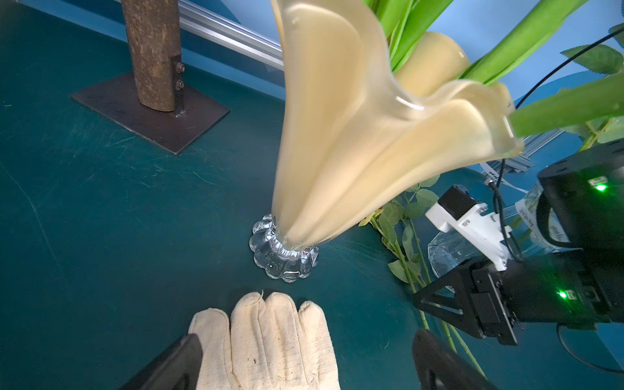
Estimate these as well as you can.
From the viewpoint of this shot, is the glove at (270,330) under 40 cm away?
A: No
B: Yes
B
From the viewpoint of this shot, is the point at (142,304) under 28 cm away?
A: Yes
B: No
A
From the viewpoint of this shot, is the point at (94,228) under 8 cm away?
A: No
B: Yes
A
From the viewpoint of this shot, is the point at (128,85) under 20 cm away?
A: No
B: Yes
A
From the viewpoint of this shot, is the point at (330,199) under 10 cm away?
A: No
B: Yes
A
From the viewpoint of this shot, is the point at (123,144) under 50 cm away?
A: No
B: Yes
B
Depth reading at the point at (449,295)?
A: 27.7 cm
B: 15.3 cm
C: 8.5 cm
A
